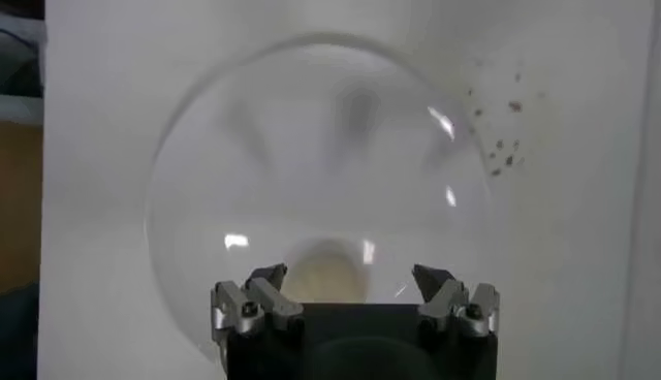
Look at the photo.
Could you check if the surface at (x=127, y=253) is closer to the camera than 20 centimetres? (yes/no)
No

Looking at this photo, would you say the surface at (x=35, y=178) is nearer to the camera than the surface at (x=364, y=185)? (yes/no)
No

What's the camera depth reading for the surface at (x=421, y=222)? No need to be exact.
~35 centimetres

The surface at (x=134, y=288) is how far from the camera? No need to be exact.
~32 centimetres

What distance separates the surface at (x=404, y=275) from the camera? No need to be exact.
~35 centimetres

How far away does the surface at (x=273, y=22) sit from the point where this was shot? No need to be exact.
~32 centimetres

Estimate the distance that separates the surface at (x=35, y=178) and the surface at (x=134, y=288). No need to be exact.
~100 centimetres

